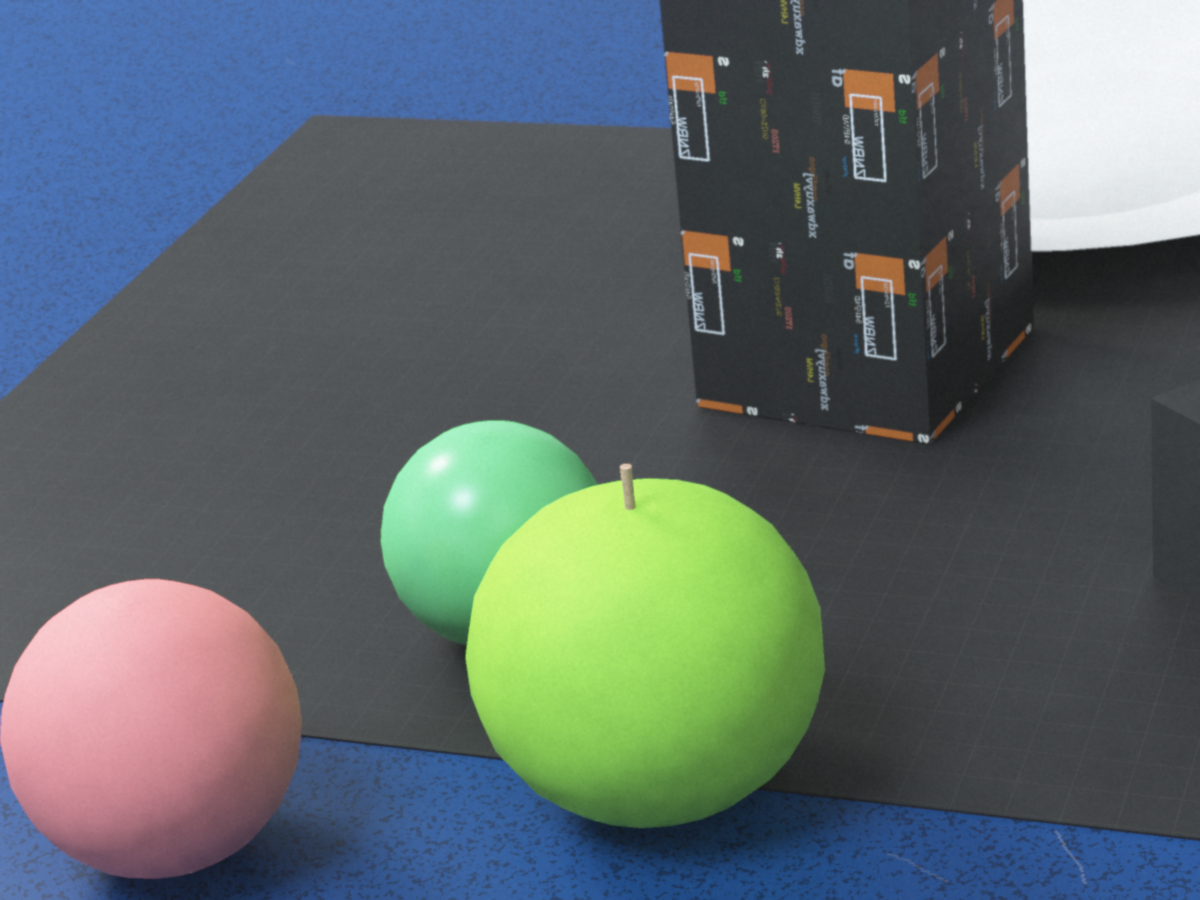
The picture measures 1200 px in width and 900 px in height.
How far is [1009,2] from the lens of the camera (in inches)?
31.86

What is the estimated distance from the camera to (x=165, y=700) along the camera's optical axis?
24.61 inches

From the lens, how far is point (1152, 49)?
1038 millimetres

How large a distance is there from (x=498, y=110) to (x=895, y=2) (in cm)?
34.1

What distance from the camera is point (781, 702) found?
24.84 inches

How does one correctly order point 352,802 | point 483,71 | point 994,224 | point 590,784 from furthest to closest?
point 483,71
point 994,224
point 352,802
point 590,784

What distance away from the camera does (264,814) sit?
64.7 centimetres

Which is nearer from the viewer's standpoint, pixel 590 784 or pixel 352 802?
pixel 590 784

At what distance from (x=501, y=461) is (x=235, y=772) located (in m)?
0.12

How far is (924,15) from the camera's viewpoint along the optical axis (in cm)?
75.9

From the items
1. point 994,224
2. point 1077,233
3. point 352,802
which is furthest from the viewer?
point 1077,233

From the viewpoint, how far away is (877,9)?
0.75 metres

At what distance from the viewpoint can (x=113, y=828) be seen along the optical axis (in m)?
0.63

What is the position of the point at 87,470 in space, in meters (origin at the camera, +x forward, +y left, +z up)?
(0.845, 0.148, -0.006)

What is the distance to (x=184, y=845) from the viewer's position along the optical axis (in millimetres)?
635

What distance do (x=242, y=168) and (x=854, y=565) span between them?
373mm

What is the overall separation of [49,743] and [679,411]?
26.6 cm

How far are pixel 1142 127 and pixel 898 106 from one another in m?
0.24

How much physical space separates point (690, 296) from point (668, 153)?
0.20 m

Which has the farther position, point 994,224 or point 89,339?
point 89,339

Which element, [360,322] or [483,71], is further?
[483,71]

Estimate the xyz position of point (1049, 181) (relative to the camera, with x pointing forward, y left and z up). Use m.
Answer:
(0.951, -0.146, 0.087)

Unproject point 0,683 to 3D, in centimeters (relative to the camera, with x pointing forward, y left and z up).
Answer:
(74.4, 15.3, -5.9)
